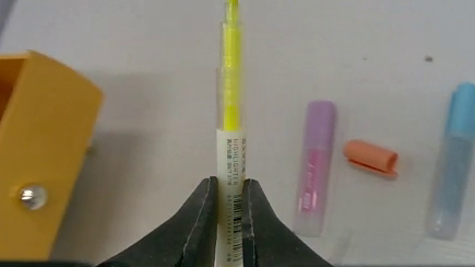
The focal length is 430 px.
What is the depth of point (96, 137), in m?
0.536
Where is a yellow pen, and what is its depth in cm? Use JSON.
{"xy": [230, 109], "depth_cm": 13.6}
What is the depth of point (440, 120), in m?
0.343
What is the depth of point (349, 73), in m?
0.396
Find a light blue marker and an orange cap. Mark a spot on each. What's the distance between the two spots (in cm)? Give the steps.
Light blue marker: at (468, 97), depth: about 32.1 cm
Orange cap: at (364, 155), depth: about 34.5 cm
Gap in the image plane: about 8.6 cm
Depth gap = 34.5 - 32.1 = 2.4 cm
Straight-line distance = sqrt(gap in the image plane^2 + depth gap^2) = sqrt(8.6^2 + 2.4^2) = 8.9 cm
